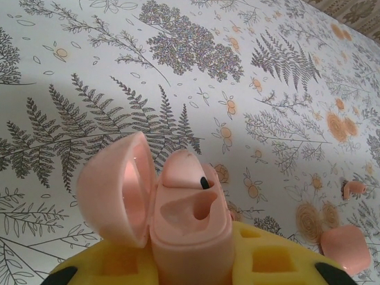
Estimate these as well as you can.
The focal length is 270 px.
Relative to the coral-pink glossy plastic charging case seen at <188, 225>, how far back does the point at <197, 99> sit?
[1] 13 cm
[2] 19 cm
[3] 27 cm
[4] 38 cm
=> [2] 19 cm
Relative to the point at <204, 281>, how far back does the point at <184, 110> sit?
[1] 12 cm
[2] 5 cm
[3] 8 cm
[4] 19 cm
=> [4] 19 cm
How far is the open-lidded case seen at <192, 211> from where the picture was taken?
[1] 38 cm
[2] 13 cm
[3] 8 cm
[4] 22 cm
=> [3] 8 cm
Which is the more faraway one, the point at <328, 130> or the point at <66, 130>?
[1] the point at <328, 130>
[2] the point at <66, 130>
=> [1] the point at <328, 130>
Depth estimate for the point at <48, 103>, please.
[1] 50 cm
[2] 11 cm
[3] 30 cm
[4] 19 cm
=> [4] 19 cm
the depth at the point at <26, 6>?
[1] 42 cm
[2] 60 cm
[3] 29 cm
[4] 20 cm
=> [4] 20 cm
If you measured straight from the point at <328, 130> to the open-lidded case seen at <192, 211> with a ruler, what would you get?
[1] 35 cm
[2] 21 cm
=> [1] 35 cm
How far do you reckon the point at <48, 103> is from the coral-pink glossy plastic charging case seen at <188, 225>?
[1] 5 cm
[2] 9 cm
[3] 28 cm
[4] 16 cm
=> [4] 16 cm
